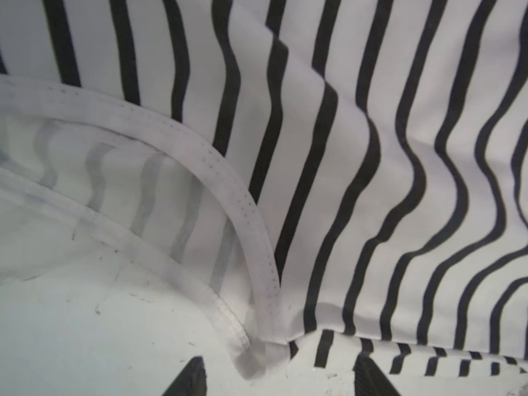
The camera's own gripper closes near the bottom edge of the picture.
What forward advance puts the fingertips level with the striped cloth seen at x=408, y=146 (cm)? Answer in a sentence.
Moving straight along its axis, the tool tip reaches the level of the striped cloth seen at x=408, y=146 after 4.7 centimeters.
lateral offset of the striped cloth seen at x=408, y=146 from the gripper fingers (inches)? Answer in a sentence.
The lateral move that lines the hand up with the striped cloth seen at x=408, y=146 is 2.0 inches right.
